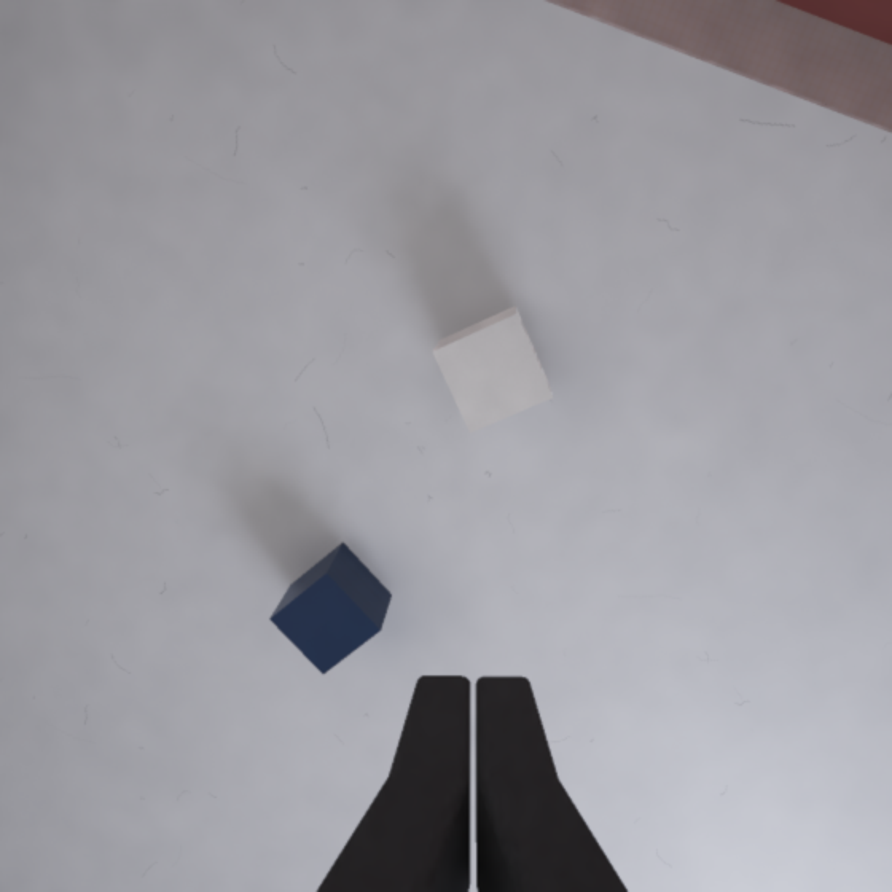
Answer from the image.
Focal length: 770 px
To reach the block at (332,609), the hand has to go left.
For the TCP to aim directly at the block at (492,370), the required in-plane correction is 0.010 m right and 0.018 m up.
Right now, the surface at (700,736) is 0.425 m from the gripper tips.
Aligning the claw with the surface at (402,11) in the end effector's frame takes 0.038 m left and 0.195 m up.
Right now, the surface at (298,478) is 0.357 m from the gripper tips.
